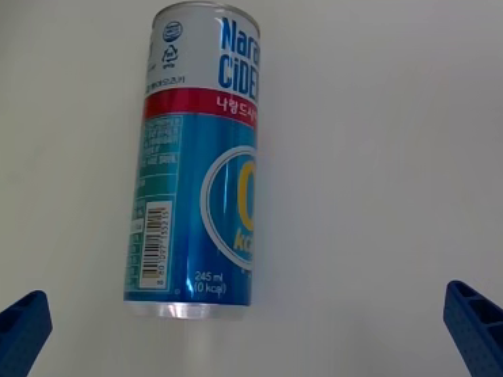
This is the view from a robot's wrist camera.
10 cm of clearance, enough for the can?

yes

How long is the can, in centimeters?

13.3

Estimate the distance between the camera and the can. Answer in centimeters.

21.4

